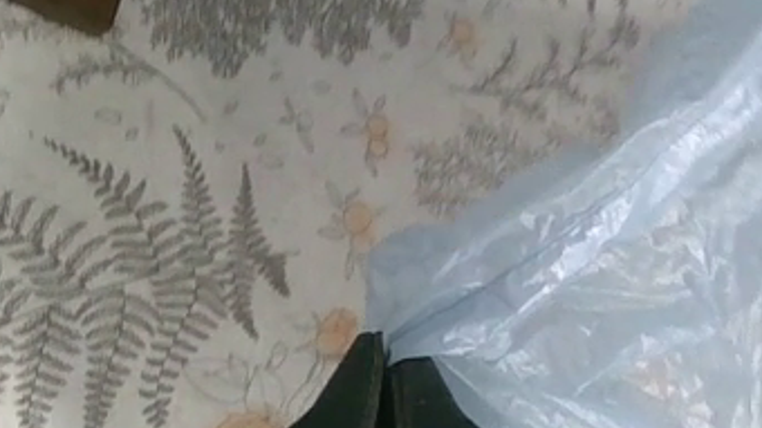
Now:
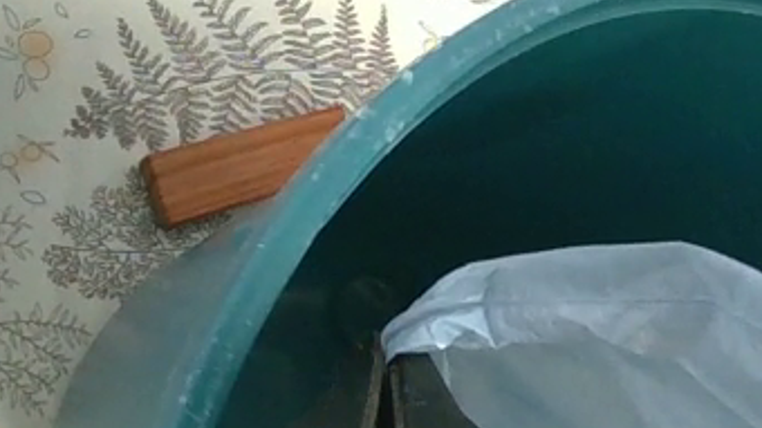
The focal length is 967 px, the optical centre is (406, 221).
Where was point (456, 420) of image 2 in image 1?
on the gripper
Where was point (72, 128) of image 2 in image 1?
out of view
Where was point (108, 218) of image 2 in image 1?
out of view
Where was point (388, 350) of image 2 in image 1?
on the gripper
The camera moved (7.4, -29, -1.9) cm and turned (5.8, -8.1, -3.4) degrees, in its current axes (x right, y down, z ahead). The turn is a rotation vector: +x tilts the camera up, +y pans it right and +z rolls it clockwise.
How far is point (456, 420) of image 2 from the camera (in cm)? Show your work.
Same point in image 1: it moves with the camera, so can't triangulate
Depth ≈ 10.7 cm
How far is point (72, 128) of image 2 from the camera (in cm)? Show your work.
Same point in image 1: out of view, so can't triangulate
Depth ≈ 38.2 cm
